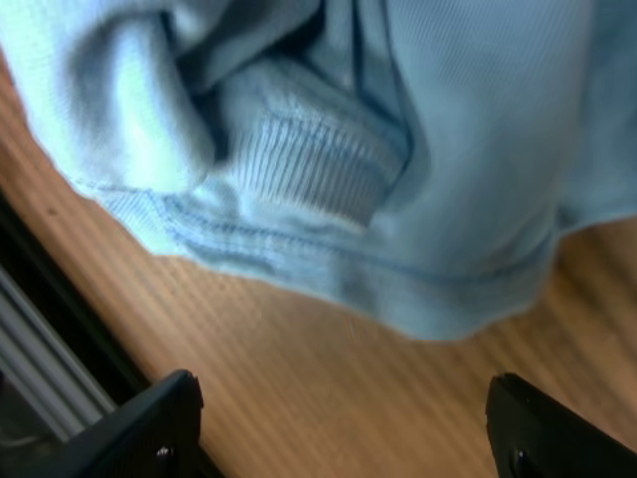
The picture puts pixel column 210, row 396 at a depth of 19 centimetres.
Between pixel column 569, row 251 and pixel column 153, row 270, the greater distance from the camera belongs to pixel column 153, row 270.
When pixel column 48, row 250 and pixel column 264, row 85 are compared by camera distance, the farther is pixel column 48, row 250.
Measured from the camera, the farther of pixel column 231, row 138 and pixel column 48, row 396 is pixel column 48, row 396.
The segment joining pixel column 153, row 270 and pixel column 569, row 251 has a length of 14 centimetres.
